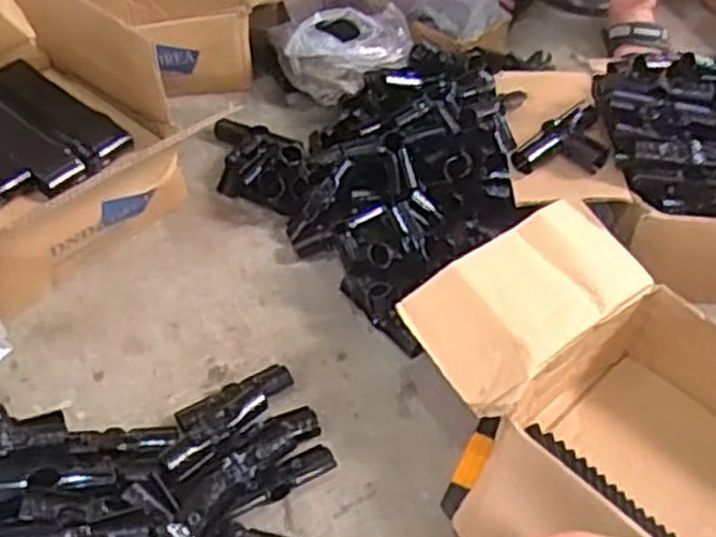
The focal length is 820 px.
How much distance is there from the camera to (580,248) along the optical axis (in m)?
0.91

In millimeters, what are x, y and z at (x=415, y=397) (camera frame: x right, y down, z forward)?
(66, 148, 947)

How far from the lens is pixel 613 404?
0.98 m

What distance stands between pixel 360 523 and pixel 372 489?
38 mm

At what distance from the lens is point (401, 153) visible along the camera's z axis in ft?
3.52

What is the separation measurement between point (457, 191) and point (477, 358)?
31.5cm

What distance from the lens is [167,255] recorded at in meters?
1.08

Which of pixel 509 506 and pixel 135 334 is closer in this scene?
pixel 509 506

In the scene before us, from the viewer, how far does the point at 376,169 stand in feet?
3.54

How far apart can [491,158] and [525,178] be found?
0.235 feet

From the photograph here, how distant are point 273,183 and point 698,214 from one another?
1.758ft

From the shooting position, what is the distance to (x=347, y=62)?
128.4 centimetres

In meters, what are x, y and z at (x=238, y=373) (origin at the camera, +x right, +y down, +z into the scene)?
(-0.138, 0.121, 0.950)

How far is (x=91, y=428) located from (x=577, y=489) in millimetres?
507

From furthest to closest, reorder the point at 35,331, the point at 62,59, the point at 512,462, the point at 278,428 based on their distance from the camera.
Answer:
the point at 62,59
the point at 35,331
the point at 278,428
the point at 512,462

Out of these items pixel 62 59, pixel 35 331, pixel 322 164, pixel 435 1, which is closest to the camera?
pixel 35 331

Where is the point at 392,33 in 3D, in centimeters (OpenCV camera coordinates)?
(5.6, -37.7, 132.2)

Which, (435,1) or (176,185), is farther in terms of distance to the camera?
(435,1)

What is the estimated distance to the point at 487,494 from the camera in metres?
0.78

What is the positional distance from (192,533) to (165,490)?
2.10 inches

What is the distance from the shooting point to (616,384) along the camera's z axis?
97.6 centimetres

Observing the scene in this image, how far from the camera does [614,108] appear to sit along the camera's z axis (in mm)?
1062

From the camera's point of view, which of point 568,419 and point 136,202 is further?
point 136,202
